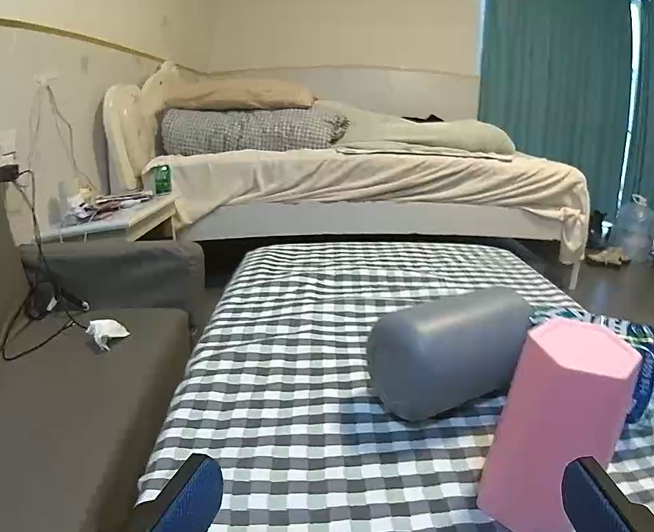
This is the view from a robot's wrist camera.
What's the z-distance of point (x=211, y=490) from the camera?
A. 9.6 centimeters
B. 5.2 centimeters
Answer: A. 9.6 centimeters
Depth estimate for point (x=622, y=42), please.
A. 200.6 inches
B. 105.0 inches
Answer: B. 105.0 inches
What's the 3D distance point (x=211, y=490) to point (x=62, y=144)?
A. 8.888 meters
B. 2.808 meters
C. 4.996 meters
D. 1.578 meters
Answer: D. 1.578 meters
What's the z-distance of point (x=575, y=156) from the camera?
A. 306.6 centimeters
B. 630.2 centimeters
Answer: A. 306.6 centimeters
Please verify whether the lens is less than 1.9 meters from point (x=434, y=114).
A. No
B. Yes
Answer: A. No
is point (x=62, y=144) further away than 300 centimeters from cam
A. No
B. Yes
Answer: A. No
